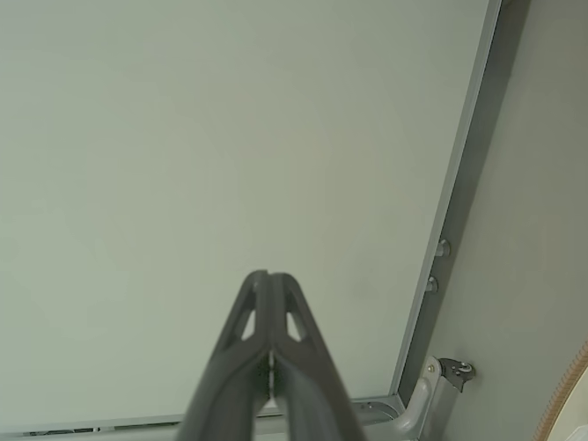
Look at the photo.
How far is the surface at (395,3) from the surface at (503,198)? [cm]
The distance is about 37.6 centimetres.
How far is the surface at (518,313) from the surface at (188,200)? [cm]
The distance is about 59.6 centimetres.
How far is the surface at (194,132) from the surface at (507,259)? [cm]
The distance is about 57.8 centimetres.
